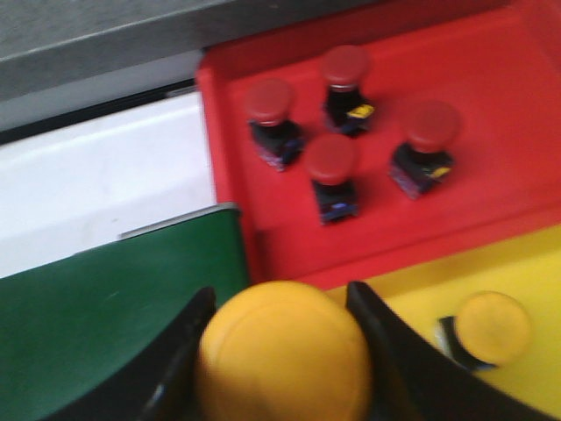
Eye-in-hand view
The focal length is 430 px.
Prompt: Could you estimate how far the green belt at pixel (x=113, y=325) is from the camera (cm)?
Response: 26.2 centimeters

Prompt: Judging from the image, how far is the green belt at pixel (x=113, y=325) from the yellow button at pixel (x=282, y=351) (cm)?
Response: 21.0 centimeters

Prompt: What distance separates the yellow tray at pixel (x=517, y=264) from the red tray at pixel (x=491, y=104) (cm)?
Response: 14.2 centimeters

Prompt: quick check: the red tray at pixel (x=491, y=104) or the yellow button at pixel (x=282, y=351) closer to cam?
Response: the yellow button

Prompt: Which has the lower depth value, the point at (x=90, y=204) or the yellow tray at pixel (x=517, y=264)?
Response: the yellow tray at pixel (x=517, y=264)

Prompt: In this picture, how far from the camera is the point at (x=296, y=313) (cm)?
Response: 8.6 centimeters

Prompt: The point at (x=57, y=24) is how far from the camera (cm)?
Response: 35.2 centimeters

